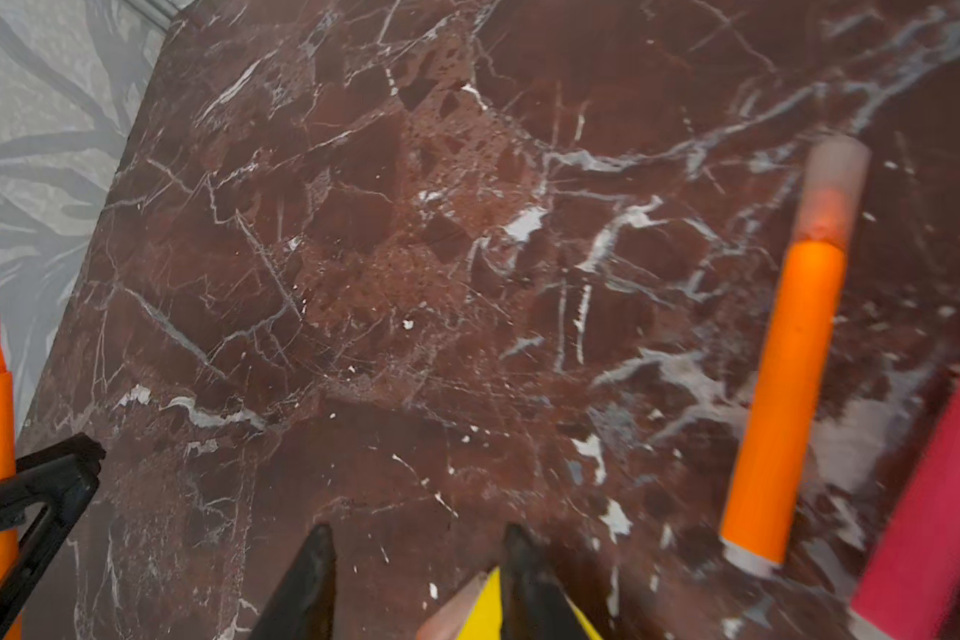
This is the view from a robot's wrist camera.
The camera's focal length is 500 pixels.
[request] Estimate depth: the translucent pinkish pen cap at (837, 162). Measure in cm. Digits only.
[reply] 16.7
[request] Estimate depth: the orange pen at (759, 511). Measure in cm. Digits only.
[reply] 14.8
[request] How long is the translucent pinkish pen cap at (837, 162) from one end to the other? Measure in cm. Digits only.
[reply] 3.6
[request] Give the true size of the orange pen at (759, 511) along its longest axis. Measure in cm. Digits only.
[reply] 13.5
